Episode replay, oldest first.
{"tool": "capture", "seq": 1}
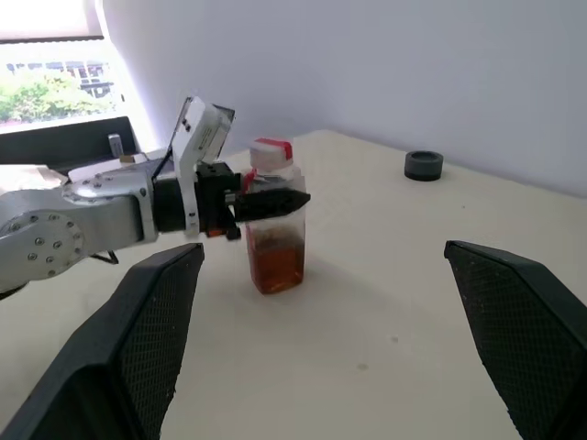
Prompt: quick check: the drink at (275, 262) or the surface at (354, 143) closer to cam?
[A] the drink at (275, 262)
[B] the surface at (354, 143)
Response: [A]

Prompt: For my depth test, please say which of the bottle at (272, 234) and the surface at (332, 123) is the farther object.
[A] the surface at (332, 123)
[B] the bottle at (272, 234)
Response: [A]

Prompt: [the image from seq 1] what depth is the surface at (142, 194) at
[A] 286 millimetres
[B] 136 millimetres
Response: [A]

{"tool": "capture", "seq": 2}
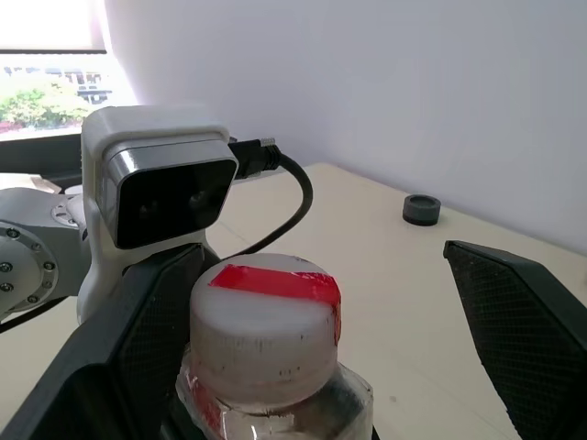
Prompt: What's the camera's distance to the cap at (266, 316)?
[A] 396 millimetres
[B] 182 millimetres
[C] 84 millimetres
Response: [C]

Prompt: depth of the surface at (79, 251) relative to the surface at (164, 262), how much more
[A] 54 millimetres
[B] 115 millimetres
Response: [B]

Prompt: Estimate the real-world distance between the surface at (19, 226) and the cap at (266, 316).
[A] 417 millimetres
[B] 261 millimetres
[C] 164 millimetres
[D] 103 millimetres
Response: [C]

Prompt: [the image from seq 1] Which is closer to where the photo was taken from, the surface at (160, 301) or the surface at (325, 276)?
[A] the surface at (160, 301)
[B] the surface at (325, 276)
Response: [A]

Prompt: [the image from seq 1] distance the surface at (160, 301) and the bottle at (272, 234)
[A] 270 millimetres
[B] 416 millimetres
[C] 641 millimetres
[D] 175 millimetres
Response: [A]

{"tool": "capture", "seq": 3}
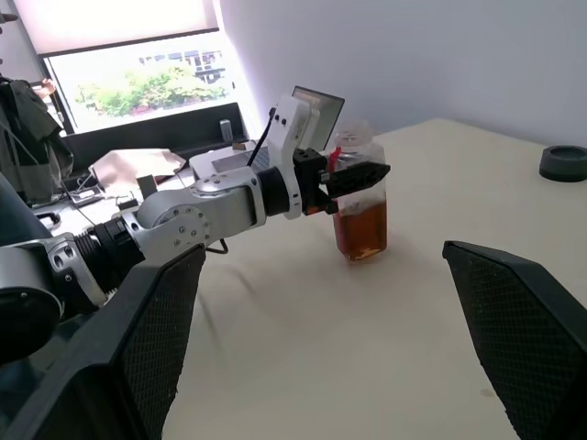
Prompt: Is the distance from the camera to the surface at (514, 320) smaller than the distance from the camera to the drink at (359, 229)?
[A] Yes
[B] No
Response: [A]

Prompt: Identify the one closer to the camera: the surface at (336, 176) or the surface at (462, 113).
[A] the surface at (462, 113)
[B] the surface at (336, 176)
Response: [B]

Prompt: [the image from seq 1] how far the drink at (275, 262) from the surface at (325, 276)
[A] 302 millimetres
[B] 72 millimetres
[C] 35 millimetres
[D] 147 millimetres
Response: [B]

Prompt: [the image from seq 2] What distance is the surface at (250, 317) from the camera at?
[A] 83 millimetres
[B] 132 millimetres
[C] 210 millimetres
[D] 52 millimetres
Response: [A]

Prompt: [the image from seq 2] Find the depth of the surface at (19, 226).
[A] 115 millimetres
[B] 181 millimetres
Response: [B]

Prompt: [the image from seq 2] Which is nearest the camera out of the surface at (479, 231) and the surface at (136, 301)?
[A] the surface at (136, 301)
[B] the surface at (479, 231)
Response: [A]

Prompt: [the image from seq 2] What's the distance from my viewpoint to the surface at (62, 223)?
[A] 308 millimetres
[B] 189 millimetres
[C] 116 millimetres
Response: [B]

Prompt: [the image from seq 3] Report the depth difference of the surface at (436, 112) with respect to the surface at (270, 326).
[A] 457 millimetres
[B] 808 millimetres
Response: [A]

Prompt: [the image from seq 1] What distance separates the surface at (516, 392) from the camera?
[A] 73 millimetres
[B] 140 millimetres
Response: [A]

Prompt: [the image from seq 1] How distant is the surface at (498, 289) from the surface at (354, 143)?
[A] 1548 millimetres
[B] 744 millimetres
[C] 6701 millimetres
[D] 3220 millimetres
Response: [B]

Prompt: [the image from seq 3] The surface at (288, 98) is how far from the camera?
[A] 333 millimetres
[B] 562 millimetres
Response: [A]

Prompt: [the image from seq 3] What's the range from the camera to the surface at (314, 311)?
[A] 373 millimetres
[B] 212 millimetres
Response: [A]

